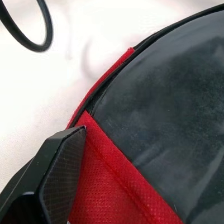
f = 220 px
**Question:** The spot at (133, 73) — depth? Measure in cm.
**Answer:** About 12.2 centimeters

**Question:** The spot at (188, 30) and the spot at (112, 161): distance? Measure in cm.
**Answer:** About 9.0 centimeters

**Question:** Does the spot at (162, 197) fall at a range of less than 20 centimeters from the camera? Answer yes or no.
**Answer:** Yes

